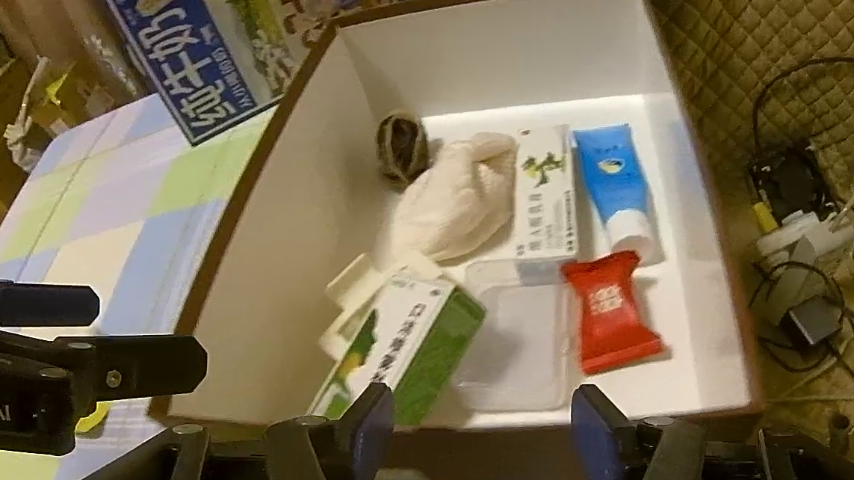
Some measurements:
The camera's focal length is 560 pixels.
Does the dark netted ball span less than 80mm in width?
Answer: Yes.
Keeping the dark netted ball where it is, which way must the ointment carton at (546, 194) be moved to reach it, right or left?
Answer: left
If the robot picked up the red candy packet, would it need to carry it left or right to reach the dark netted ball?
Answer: left
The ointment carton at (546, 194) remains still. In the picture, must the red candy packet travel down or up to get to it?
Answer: up
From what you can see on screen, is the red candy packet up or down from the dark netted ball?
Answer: down
